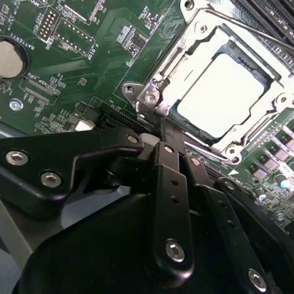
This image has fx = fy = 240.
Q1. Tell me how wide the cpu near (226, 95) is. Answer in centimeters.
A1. 4.4 centimeters

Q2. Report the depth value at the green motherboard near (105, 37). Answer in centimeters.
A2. 13.3 centimeters

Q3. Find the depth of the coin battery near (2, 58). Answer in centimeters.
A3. 12.9 centimeters

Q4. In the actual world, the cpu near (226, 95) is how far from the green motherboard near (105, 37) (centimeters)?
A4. 7.8 centimeters

